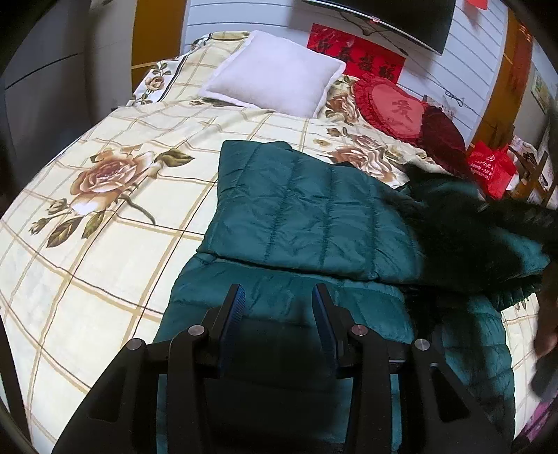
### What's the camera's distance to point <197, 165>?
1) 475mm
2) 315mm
2) 315mm

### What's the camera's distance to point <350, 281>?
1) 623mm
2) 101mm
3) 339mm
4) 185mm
4) 185mm

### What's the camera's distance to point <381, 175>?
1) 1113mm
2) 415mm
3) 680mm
2) 415mm

